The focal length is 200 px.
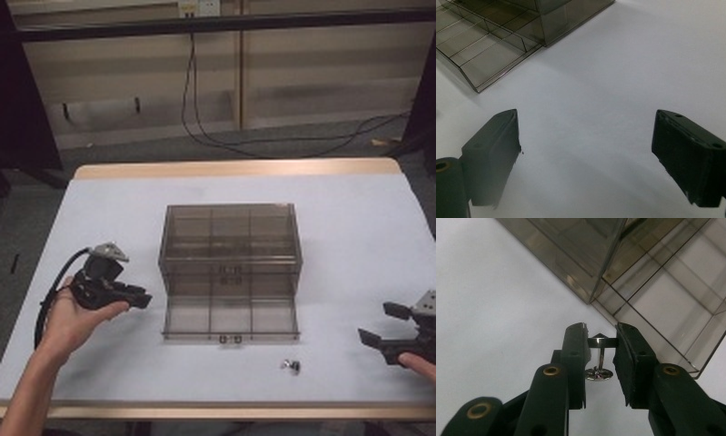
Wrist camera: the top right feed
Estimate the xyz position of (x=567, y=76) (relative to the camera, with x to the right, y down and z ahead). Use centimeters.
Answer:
(-1.2, -3.0, 18.2)

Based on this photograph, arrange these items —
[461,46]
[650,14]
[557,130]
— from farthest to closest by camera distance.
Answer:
[650,14]
[461,46]
[557,130]

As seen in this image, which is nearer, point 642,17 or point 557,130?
point 557,130

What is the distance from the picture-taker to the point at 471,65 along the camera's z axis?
19.9 centimetres

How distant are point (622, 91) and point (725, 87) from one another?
0.265 ft

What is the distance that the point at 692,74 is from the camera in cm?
17.5

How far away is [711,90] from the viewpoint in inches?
6.40

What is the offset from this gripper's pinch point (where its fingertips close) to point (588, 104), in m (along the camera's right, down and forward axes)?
(0.005, -0.010, 0.047)

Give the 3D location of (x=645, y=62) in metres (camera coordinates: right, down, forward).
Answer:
(0.060, -0.043, 0.188)

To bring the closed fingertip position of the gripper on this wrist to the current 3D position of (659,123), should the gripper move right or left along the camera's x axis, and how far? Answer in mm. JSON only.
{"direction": "right", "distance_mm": 34}

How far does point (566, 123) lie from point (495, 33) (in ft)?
0.529

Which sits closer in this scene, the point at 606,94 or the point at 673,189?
the point at 673,189

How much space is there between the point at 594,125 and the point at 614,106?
0.93 inches

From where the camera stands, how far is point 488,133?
71mm

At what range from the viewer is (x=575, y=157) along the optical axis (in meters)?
0.131

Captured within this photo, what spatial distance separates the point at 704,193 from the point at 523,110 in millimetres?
129

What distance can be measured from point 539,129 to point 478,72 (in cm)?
10.1

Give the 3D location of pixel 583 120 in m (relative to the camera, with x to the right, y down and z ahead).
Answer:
(0.001, 0.009, 0.150)

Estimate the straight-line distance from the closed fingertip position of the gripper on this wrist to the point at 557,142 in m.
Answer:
0.036

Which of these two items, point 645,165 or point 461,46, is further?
point 461,46

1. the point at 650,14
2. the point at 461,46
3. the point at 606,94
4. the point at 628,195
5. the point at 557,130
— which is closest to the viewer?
the point at 628,195

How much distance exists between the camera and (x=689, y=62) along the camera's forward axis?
0.185 meters

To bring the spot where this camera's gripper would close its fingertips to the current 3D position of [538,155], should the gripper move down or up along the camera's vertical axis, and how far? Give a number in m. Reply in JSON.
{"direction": "down", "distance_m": 0.025}

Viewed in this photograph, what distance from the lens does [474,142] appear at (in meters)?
0.066

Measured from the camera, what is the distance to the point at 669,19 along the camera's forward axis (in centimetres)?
23.4

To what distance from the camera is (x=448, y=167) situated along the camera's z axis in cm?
5.8

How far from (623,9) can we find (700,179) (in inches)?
9.43
